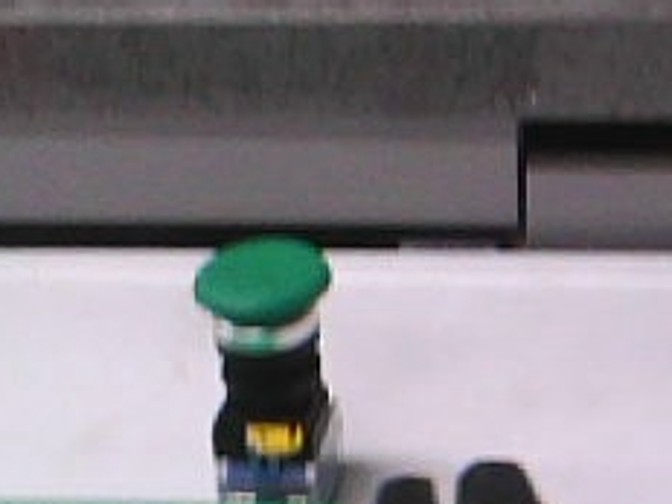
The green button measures 1.4 in across.
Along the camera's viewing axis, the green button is 15.3 in out.
